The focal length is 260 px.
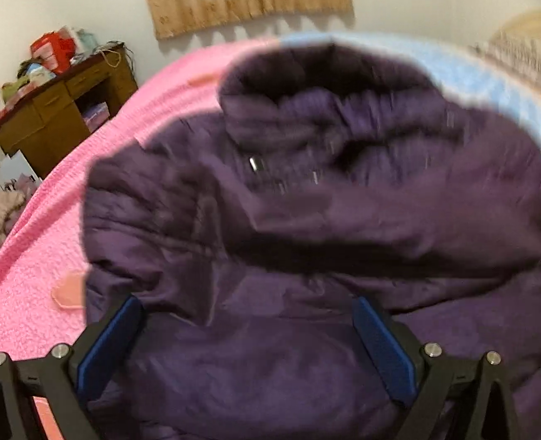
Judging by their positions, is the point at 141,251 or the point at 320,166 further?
the point at 320,166

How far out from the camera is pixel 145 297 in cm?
10.6

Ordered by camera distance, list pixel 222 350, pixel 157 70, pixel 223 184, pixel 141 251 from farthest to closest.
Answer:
pixel 157 70
pixel 223 184
pixel 141 251
pixel 222 350

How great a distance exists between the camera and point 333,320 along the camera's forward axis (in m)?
0.109

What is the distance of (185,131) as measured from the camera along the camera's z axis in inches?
7.99

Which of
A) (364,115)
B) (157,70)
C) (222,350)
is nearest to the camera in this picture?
(222,350)

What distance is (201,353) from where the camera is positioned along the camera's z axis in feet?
0.301

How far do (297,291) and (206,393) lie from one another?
2.42 inches

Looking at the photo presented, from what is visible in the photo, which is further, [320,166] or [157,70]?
[157,70]

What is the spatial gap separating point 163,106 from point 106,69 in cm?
141.3

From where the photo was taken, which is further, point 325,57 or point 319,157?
point 325,57

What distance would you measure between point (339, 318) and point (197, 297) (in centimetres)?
6.7

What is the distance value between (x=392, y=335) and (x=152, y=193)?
5.46 inches

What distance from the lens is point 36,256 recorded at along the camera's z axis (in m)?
0.165

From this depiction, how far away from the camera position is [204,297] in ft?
0.377

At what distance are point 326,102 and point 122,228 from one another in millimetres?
200

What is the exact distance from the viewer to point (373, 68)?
23.2 cm

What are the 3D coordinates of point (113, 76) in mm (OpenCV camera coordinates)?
(-990, -946, 1228)

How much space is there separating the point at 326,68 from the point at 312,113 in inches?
3.35

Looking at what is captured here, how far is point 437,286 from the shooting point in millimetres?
104

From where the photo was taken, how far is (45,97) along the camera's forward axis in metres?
0.721

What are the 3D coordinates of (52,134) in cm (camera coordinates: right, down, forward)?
(-100.0, -41.2, 81.2)

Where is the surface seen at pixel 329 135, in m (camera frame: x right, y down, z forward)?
(0.044, -0.062, 0.177)
